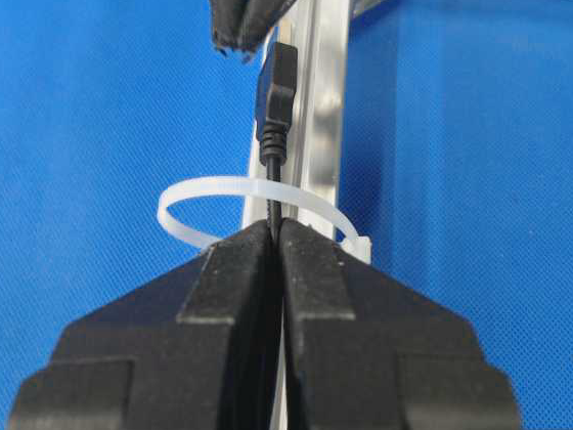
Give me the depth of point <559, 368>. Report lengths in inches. About 8.6 in.
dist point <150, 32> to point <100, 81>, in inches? Close to 1.2 in.
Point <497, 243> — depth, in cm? 23.7 cm, roughly.
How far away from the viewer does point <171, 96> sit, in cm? Estimated at 26.0 cm.
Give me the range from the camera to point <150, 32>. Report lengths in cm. I'd estimate 27.4 cm.
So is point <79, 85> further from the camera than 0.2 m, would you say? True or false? true
